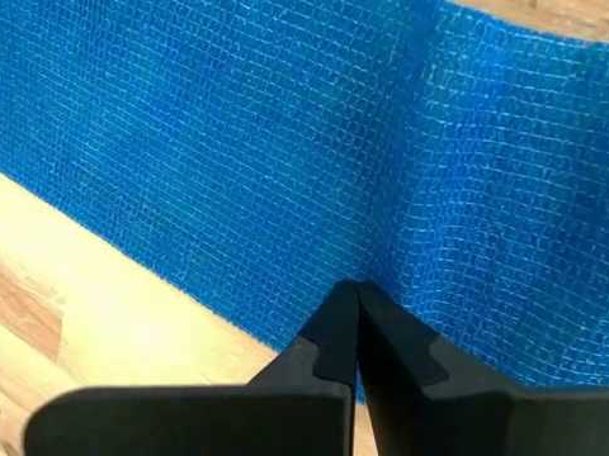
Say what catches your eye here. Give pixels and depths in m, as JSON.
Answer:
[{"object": "flat strip", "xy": [225, 165], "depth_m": 0.119}]

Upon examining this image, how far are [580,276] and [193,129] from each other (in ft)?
0.349

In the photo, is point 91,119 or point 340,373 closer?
point 340,373

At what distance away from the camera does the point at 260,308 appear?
0.415 ft

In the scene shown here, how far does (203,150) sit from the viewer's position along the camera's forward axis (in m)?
0.121

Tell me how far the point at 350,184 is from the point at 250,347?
0.216 ft

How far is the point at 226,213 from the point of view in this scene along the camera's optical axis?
4.86 inches

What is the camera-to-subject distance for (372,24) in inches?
3.73

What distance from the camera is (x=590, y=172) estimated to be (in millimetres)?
85

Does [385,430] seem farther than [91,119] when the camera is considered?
No

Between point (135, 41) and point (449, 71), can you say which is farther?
point (135, 41)

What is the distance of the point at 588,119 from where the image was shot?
0.083 m

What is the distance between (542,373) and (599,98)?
0.204ft

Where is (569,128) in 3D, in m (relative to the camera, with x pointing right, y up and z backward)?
(0.056, 0.021, -0.085)

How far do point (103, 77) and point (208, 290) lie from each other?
7.4cm

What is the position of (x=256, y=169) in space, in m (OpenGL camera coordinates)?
(-0.013, 0.016, -0.116)

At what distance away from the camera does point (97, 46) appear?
127 millimetres

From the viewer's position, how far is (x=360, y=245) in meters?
0.107
